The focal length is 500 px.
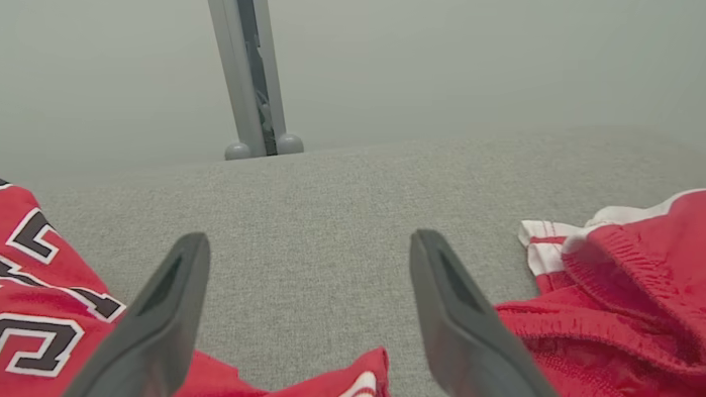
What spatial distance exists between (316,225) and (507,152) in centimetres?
17.8

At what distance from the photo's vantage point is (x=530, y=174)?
0.38 m

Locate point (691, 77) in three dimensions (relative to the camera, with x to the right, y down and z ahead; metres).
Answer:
(0.475, -0.171, 0.742)

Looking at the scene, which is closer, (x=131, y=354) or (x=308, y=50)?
(x=131, y=354)

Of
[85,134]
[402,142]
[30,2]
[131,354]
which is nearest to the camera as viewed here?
[131,354]

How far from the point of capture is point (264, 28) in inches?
25.18

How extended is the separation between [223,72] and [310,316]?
0.49 meters

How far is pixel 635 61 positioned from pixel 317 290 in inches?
25.62

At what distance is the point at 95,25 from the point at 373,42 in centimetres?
35.7

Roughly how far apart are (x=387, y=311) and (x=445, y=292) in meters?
0.17

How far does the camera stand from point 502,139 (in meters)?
0.43

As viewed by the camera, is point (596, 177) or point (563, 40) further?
point (563, 40)

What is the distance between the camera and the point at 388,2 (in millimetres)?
639

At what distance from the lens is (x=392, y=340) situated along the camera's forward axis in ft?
0.79

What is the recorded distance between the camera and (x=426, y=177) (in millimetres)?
375

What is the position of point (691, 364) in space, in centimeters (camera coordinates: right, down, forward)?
(12.6, 6.2, 19.6)

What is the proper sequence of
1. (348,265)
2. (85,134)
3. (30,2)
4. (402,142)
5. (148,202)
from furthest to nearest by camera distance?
(85,134), (30,2), (402,142), (148,202), (348,265)

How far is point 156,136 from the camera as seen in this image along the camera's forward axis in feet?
2.28

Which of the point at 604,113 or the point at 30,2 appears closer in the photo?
the point at 30,2

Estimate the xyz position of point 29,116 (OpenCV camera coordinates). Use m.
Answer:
(-0.449, -0.114, 0.650)

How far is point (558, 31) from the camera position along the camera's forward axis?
686 millimetres

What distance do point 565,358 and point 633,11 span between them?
62.6cm

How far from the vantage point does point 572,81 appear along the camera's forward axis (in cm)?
72.7
